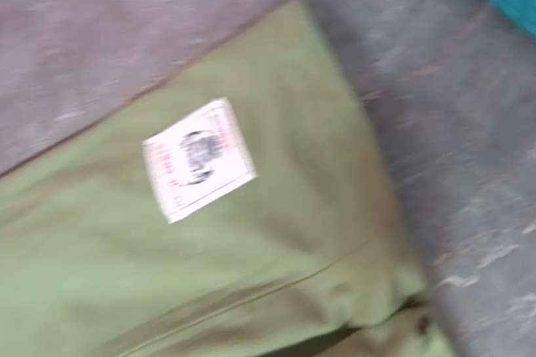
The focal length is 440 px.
Operator: How wide does the small white label seen at (196, 156) measure (centimetres)? Digits only.
Robot: 4.7
